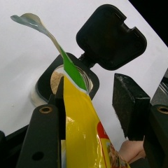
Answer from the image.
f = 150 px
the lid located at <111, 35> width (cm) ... 7
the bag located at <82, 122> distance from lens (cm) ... 8
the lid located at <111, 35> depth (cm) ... 18
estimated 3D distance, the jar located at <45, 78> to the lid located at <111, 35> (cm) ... 10
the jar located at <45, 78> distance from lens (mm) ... 192
